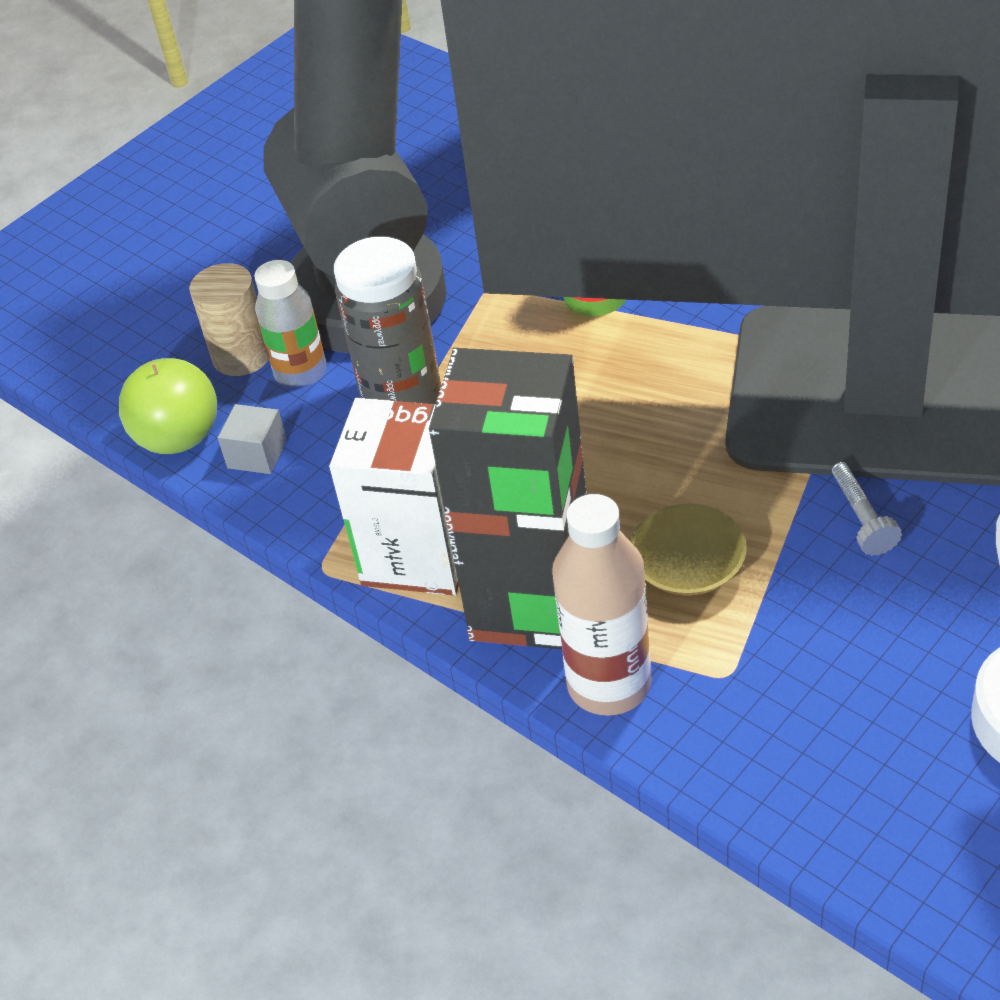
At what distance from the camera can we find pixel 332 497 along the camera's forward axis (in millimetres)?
1231

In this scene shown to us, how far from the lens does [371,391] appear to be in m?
1.252

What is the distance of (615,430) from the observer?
4.086 ft

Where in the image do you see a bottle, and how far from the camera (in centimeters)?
(288,326), 126.6 centimeters

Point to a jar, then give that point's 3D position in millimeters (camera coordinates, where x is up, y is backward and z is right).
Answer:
[387,321], at (127, -1195, -80)

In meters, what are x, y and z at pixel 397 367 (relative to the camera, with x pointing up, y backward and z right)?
(0.097, -1.228, -0.075)

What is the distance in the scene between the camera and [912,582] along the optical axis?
3.686 ft

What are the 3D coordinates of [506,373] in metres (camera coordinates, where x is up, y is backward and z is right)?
(0.075, -1.000, 0.004)

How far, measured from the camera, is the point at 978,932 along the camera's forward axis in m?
0.953

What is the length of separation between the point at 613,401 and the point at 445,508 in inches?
10.87

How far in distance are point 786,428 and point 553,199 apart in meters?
0.237

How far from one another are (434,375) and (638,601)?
323 millimetres

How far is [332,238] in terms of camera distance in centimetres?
124.7

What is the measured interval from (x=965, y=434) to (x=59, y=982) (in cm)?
107.2

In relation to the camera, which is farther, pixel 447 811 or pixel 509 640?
pixel 447 811

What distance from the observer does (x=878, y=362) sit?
3.861ft

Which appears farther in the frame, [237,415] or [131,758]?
[131,758]

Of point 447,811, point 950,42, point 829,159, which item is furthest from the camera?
point 447,811

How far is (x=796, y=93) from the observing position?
3.466 feet
